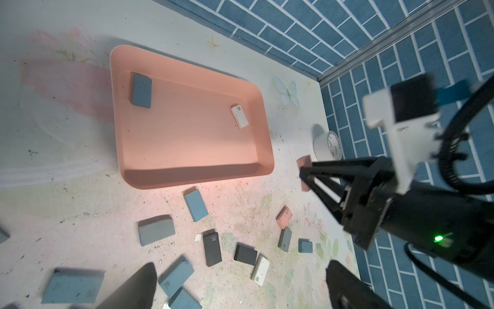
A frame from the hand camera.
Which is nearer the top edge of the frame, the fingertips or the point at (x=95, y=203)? The point at (x=95, y=203) is nearer the top of the frame than the fingertips.
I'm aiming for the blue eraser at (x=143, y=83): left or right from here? I'd say left.
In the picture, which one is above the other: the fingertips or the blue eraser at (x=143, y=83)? The blue eraser at (x=143, y=83) appears above the fingertips in the picture.
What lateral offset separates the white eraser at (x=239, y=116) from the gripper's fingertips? 0.4 centimetres left or so.
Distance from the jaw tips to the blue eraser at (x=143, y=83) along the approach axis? 23.0 centimetres from the fingertips.
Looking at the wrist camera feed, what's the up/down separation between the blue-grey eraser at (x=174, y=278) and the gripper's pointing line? Target offset 15.5 centimetres down.
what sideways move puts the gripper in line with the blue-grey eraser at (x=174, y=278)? Around 9.5 centimetres left.
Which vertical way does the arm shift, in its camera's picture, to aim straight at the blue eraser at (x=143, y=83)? It's up.
